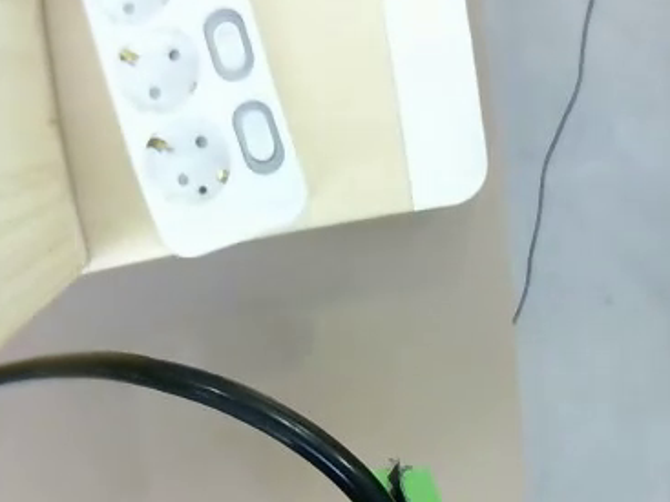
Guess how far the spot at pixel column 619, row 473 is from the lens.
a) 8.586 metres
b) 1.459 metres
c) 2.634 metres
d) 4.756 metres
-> b
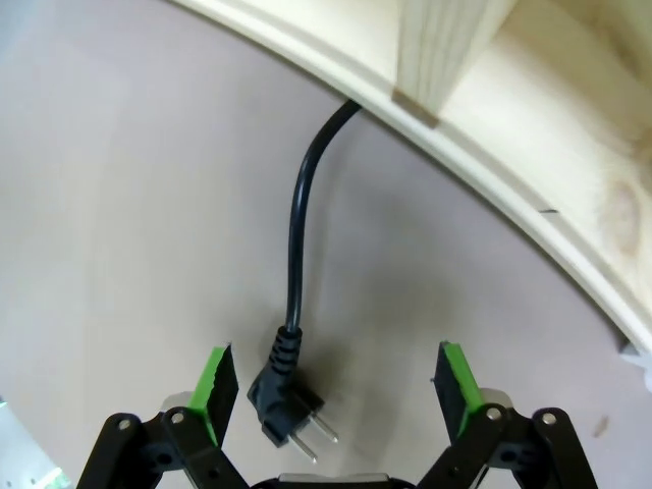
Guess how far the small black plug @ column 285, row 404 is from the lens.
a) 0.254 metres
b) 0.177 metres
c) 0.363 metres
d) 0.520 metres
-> b
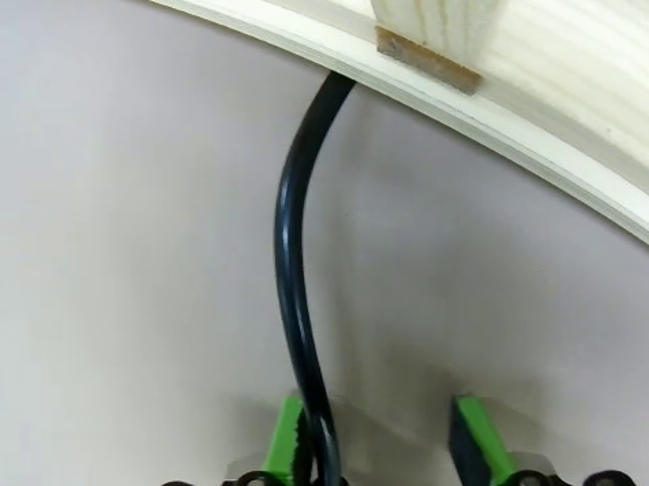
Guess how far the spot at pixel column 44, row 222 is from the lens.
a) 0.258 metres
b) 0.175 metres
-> b
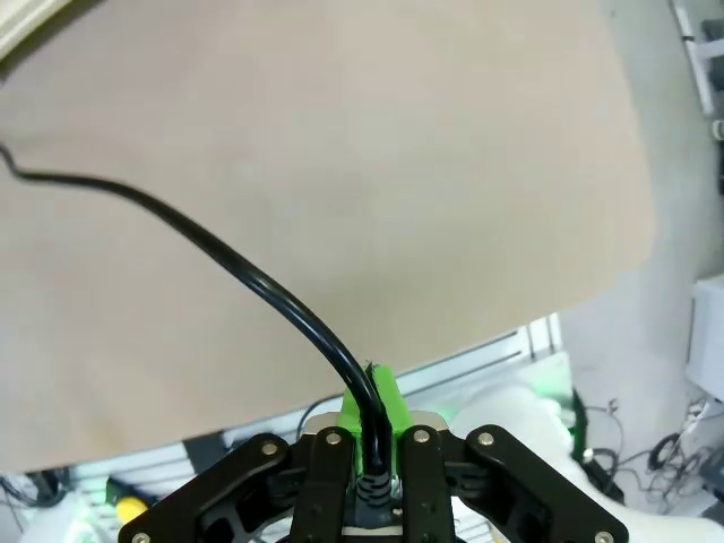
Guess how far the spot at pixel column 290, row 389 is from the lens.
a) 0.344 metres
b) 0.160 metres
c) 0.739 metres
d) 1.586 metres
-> a
